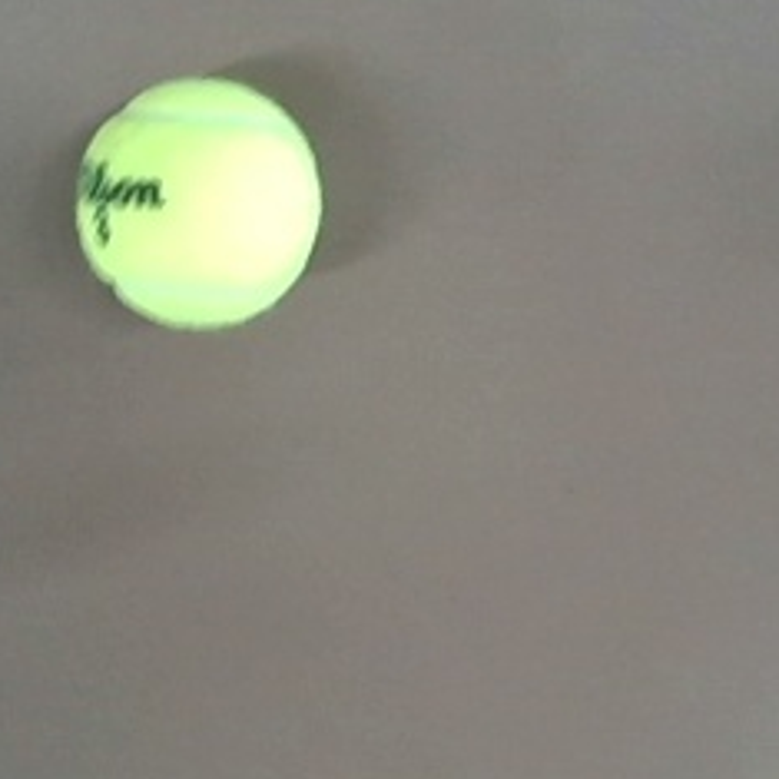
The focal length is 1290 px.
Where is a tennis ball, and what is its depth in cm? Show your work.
Pixel: (197, 187)
Edge pixels: (198, 81), (198, 329)
Span in pixels = 329 - 81 = 248 px
Physical span ≈ 6.7 cm
Depth = focal length · physical span / span in pixels = 1290 · 6.7 / 248 = 34.9 cm
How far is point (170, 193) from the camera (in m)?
0.331
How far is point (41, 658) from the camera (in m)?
0.450
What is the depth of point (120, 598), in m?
0.443
